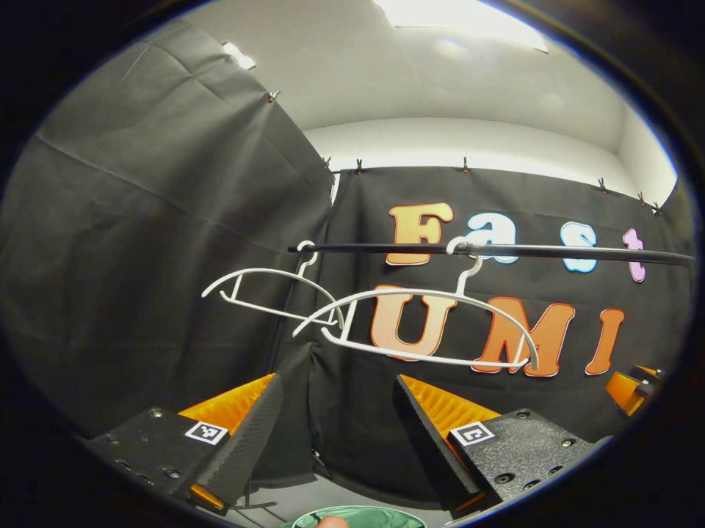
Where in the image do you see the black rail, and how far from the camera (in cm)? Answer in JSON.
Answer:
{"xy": [534, 253], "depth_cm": 23.9}

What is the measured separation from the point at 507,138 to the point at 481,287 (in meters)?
1.764

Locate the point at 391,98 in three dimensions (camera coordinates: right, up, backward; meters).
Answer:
(0.400, 1.835, -1.725)

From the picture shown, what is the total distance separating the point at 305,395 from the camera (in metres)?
0.876

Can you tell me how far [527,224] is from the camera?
0.702 metres

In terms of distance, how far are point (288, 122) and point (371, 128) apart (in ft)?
5.639

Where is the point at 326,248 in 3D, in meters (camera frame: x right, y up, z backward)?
(-0.055, 0.038, -0.490)

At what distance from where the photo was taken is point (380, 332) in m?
0.860

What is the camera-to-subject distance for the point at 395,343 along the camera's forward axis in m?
0.812

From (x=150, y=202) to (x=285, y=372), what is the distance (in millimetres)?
840

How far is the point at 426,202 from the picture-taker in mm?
959

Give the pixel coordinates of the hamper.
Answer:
(380, 519)

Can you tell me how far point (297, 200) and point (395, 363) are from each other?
85.0 cm

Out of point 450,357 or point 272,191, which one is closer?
point 450,357

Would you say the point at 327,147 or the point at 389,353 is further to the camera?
the point at 327,147

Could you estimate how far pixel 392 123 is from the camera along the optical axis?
2.084m

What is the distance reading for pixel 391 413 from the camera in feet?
2.341

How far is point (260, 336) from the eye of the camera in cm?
75.5

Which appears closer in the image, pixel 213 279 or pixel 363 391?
pixel 213 279
